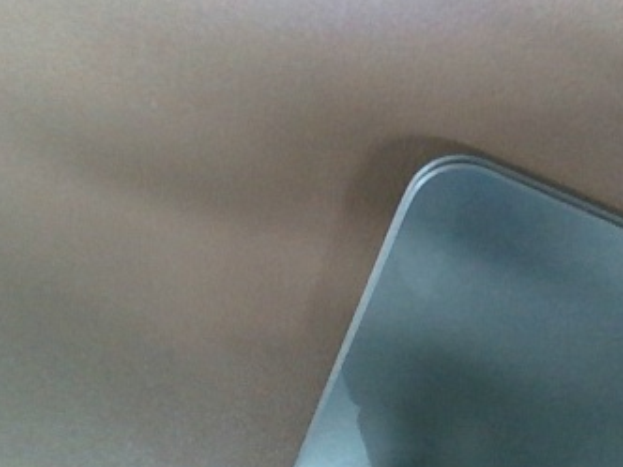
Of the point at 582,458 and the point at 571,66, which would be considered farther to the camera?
the point at 582,458

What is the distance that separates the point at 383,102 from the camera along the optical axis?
125 mm

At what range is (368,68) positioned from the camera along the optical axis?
124 millimetres

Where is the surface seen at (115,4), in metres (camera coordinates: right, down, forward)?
(-0.031, -0.037, 0.128)

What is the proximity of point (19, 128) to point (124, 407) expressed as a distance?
6.0 centimetres

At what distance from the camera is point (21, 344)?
0.157 metres

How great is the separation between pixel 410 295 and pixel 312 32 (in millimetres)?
48

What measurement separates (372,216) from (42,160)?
60mm

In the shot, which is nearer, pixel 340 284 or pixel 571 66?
pixel 571 66

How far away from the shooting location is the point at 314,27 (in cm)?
12.3

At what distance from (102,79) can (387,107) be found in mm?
49

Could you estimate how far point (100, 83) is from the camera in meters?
0.134

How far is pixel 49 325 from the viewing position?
154 mm

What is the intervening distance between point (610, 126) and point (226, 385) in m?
0.090

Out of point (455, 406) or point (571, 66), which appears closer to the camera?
point (571, 66)

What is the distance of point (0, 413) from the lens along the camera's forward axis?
0.542ft

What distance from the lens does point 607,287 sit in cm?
12.5

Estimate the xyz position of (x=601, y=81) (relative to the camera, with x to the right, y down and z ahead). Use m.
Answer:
(0.047, -0.025, 0.117)

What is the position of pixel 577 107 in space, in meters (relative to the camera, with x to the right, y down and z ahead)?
(0.044, -0.021, 0.119)

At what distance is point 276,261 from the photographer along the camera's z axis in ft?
0.458
